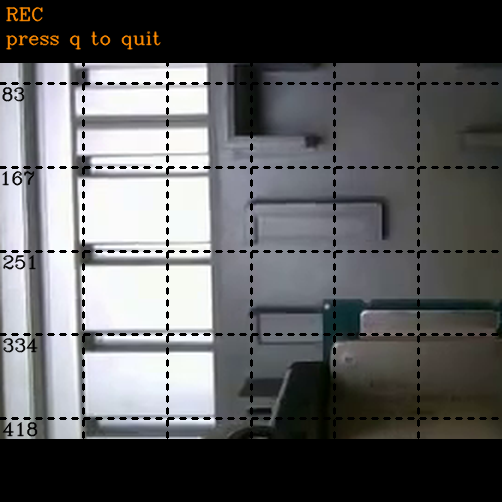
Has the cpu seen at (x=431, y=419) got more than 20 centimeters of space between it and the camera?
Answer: Nope
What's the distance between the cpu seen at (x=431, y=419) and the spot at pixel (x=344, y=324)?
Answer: ~2.6 centimeters
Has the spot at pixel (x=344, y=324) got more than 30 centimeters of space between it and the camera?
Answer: Nope
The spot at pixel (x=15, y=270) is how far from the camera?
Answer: ~34.3 centimeters
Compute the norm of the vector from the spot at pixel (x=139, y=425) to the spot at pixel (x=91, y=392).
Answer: ~2.6 centimeters
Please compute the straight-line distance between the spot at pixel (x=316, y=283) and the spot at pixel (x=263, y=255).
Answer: ~2.6 centimeters
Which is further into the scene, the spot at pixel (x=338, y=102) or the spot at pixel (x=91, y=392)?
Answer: The spot at pixel (x=91, y=392)
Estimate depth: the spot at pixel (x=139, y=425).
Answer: ~35.0 centimeters
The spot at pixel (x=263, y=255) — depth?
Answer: ~31.5 centimeters
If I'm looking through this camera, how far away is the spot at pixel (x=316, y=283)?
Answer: ~31.2 centimeters
